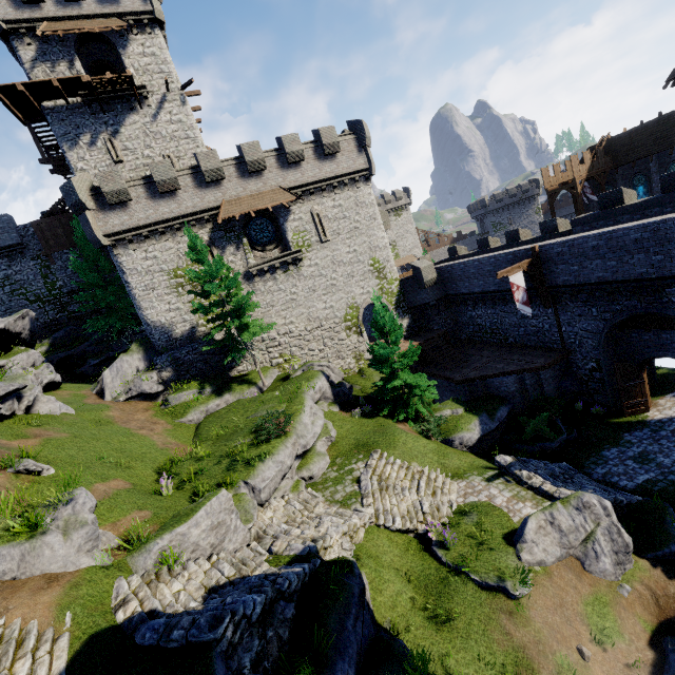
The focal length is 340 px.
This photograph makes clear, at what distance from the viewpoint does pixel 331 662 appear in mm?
6941

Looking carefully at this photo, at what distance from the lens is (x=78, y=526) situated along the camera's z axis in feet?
27.9

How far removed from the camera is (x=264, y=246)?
2544 cm

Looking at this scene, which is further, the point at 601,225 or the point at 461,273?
the point at 461,273

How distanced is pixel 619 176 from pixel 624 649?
4293cm

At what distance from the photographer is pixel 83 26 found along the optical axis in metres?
23.8

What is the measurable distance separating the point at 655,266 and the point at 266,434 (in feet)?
64.3

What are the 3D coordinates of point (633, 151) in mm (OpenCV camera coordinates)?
(30269, -19046, 34531)

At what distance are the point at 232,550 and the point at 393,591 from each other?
17.1ft

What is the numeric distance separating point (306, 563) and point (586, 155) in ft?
143

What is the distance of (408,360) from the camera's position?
63.2 feet

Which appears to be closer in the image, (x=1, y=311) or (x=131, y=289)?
(x=131, y=289)

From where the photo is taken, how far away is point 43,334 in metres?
30.9

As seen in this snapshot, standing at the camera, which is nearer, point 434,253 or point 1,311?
point 1,311

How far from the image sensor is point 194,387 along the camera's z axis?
21.0 meters

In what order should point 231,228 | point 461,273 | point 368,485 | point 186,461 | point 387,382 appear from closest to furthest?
1. point 368,485
2. point 186,461
3. point 387,382
4. point 231,228
5. point 461,273

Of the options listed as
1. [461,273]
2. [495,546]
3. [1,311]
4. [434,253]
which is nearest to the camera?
[495,546]

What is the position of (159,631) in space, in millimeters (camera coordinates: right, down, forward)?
(-3349, 5535, 6359)

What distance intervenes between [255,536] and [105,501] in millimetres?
4969

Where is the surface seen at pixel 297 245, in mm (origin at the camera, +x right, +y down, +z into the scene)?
(-3019, -7045, 25766)

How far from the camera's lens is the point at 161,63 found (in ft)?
86.7

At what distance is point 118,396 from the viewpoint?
21266 millimetres

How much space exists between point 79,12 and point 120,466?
3170cm
